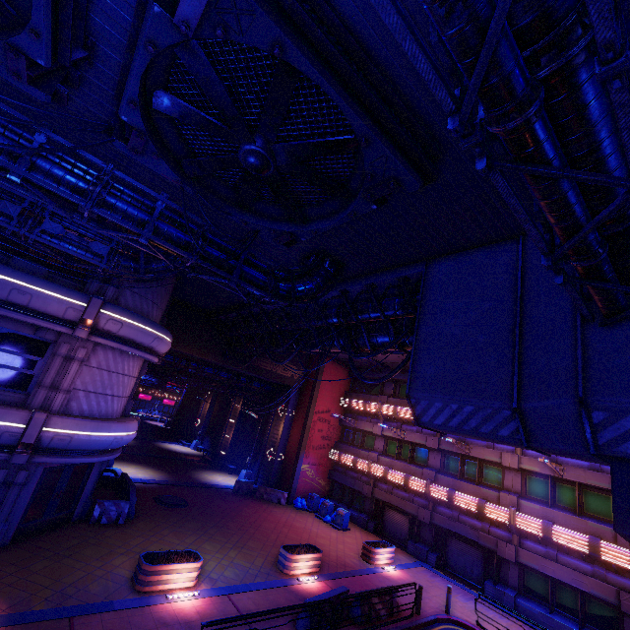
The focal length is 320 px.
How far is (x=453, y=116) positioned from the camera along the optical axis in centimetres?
272

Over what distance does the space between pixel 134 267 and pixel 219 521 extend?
51.0 feet

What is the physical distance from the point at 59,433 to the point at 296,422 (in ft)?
63.7

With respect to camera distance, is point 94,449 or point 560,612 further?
point 560,612

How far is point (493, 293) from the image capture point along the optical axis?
27.9 ft

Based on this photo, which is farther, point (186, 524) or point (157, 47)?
point (186, 524)

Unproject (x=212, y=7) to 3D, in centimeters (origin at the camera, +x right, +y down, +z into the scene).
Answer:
(-135, -404, 413)

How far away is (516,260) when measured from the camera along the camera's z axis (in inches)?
331

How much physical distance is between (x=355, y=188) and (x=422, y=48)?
16.1 feet

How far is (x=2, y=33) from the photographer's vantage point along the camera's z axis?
538 cm

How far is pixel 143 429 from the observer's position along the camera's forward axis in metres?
44.3

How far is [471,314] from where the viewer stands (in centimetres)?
877

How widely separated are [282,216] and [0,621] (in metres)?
13.1

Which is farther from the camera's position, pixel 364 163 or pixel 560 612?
pixel 560 612

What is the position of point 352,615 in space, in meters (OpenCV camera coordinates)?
(1.48, 11.71, 12.27)

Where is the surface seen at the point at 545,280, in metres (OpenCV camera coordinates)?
(5.11, -0.77, 6.98)

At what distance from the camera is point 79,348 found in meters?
12.9

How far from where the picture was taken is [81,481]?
14461mm

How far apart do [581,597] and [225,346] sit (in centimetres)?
2485

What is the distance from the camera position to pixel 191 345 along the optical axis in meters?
23.7

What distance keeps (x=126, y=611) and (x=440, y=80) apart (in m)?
14.8

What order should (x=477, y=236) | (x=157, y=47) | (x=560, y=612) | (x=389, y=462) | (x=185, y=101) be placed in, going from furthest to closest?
1. (x=389, y=462)
2. (x=560, y=612)
3. (x=477, y=236)
4. (x=185, y=101)
5. (x=157, y=47)

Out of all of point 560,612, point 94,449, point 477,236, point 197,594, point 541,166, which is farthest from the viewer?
point 560,612
